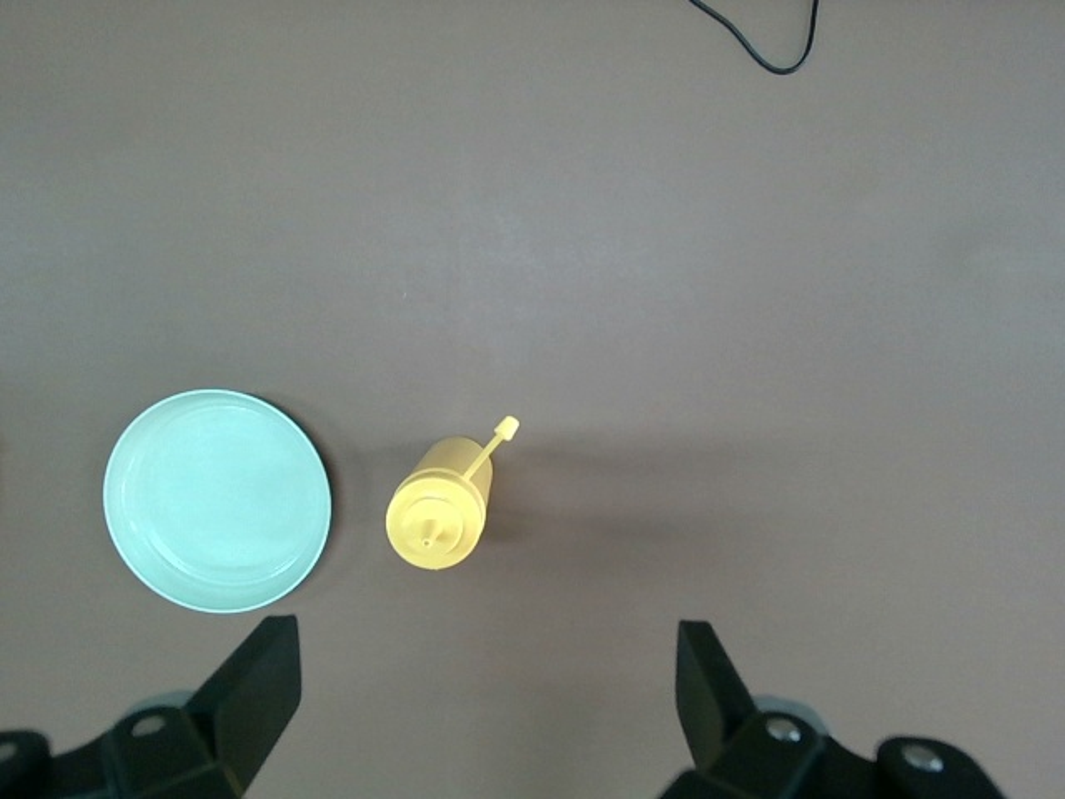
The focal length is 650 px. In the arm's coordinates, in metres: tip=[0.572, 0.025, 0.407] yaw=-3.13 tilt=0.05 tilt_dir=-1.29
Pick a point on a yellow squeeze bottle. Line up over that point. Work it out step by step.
Yellow squeeze bottle: pixel (435, 523)
Going straight down, the gripper lands at: (526, 437)
Error right in the picture ≈ -0.055 m
Error up in the picture ≈ -0.034 m
Picture right, in the arm's axes = (cos(yaw), sin(yaw)) = (cos(-3.13), sin(-3.13)) = (-1.000, -0.012)
Picture up, in the arm's axes = (-sin(yaw), cos(yaw)) = (0.012, -1.000)
Move = error right * picture right + error up * picture up = -0.055 * (-1.000, -0.012) + (-0.034) * (0.012, -1.000) = (0.055, 0.035) m
Target = tip + move = (0.572, 0.025) + (0.055, 0.035) = (0.627, 0.060) m
Length of the move = sqrt(0.055^2 + 0.035^2) = 0.065 m
Lined up already (within 0.02 m)? 0.065 >= 0.02, so no
